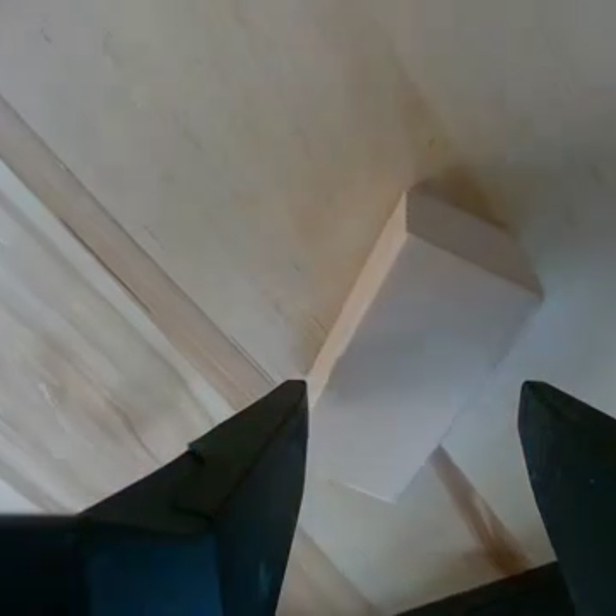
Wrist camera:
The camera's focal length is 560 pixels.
(1) how far to the tan block seen at column 420, row 370 from the fingertips
I need it in centimetres.
Solution: 1.1 centimeters
